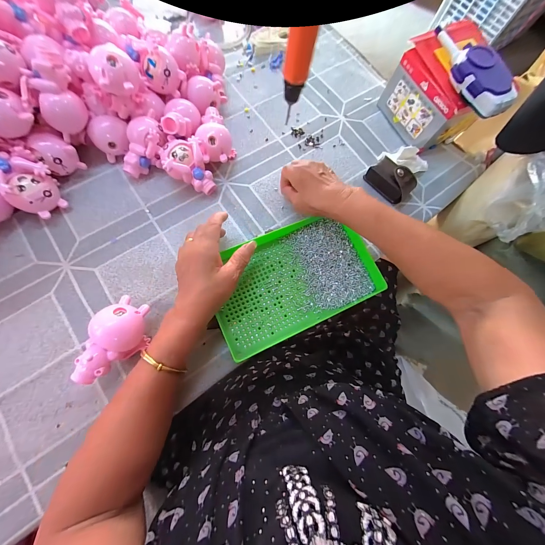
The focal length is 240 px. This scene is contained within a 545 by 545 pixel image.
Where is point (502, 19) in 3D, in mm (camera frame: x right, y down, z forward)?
(1053, -1156, 1080)

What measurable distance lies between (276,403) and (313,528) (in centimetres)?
14.5

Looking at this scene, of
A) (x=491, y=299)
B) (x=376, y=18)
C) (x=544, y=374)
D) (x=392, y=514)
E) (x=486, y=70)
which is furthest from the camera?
(x=376, y=18)

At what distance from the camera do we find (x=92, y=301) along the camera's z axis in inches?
13.04

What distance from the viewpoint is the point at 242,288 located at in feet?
1.133

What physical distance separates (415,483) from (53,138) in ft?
1.844

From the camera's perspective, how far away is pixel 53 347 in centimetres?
30.9

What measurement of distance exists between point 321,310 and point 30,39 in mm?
519

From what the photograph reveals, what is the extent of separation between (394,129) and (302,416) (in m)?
0.518

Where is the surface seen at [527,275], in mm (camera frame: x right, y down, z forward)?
(443, 4, 411)

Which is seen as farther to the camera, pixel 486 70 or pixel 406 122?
pixel 406 122

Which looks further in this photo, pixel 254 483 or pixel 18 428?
pixel 18 428

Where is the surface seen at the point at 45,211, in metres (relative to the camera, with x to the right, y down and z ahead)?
(-0.324, -0.088, 0.338)

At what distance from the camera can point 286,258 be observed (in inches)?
14.36

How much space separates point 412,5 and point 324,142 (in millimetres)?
1619

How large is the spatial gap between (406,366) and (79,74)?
1030 mm

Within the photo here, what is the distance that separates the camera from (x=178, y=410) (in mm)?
296

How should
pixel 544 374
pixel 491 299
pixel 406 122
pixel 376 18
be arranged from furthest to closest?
pixel 376 18 > pixel 406 122 > pixel 491 299 > pixel 544 374

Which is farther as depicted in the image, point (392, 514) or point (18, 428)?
point (18, 428)

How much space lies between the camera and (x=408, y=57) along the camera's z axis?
1.245ft

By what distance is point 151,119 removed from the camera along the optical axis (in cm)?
36.1

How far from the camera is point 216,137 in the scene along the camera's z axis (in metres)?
0.362

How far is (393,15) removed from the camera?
53.26 inches
